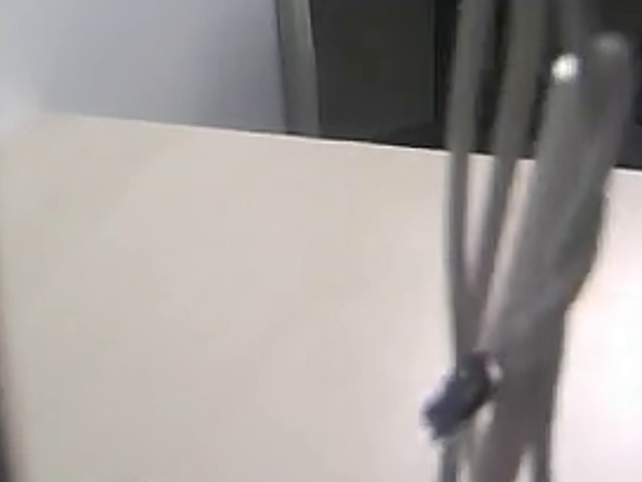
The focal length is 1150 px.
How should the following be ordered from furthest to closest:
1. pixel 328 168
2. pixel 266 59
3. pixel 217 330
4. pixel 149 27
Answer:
pixel 266 59
pixel 149 27
pixel 328 168
pixel 217 330

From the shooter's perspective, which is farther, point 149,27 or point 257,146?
point 149,27

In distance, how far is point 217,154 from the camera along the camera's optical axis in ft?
3.238

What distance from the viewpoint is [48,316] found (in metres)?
0.781

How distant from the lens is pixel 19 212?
91.6 centimetres

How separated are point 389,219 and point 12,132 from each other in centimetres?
37.4

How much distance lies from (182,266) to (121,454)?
0.665 ft

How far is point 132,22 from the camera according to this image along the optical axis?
121.9 cm

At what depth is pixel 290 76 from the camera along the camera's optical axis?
1632 millimetres

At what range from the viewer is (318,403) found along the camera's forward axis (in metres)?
0.677

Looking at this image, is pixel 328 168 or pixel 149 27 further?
pixel 149 27

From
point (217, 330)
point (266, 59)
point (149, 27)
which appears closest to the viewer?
point (217, 330)

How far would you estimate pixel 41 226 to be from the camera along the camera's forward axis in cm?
89.4

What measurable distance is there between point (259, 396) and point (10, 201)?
34.4 centimetres

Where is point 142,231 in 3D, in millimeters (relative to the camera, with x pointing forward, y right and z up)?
(876, -132, 7)

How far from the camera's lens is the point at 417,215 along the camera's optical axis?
2.846 ft

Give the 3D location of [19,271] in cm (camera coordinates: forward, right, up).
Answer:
(83.6, -21.0, -2.2)

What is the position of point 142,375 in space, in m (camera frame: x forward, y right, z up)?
(0.714, -0.108, -0.082)

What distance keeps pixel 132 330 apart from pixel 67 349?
42 millimetres

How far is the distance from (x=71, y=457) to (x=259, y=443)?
0.338ft

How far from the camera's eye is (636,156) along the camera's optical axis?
243.5 cm

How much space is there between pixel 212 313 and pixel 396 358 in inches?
5.28
